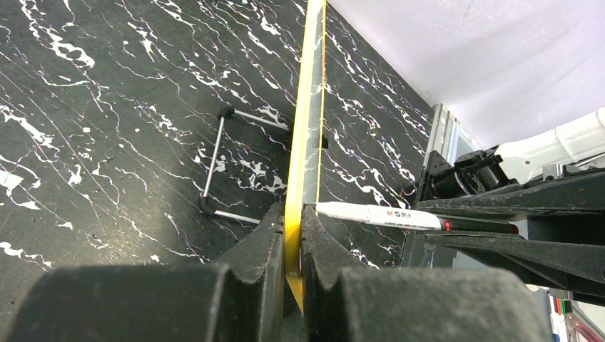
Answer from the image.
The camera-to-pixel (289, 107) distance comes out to 500 mm.
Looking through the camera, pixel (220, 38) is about 478 mm away.
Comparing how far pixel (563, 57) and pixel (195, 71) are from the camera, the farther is pixel (563, 57).
